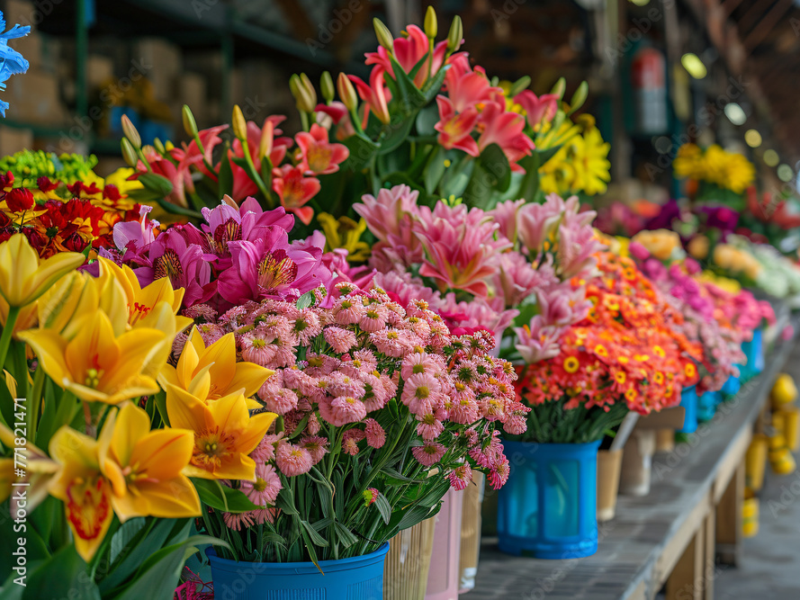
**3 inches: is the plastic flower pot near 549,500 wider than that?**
Yes

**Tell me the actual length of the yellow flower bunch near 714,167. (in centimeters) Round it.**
29 centimeters

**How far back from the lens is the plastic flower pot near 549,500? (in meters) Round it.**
2.28 meters

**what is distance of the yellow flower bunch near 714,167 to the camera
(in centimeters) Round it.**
458 centimeters

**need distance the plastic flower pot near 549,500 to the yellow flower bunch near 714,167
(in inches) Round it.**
100 inches

